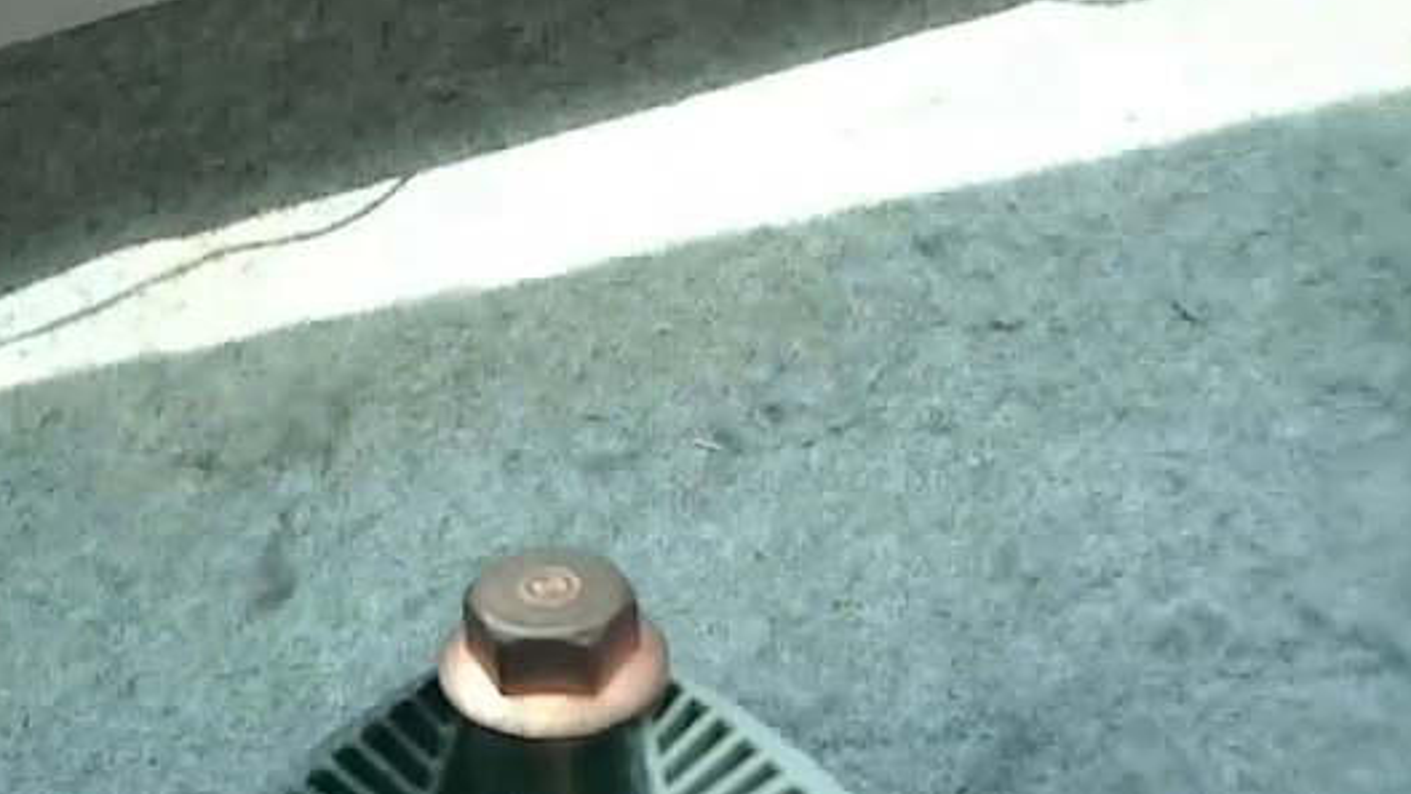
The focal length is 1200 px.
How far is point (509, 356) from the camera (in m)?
0.323
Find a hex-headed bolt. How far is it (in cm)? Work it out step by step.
Pixel: (551, 613)
Edge pixels: (466, 622), (640, 622)
Size in pixels = 640 - 466 = 174 px
Actual size ≈ 1.5 cm
Distance from the camera = focal length · actual size / size in pixels = 1200 · 1.5 / 174 = 10.3 cm
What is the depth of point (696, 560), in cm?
28.8
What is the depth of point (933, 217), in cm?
31.7
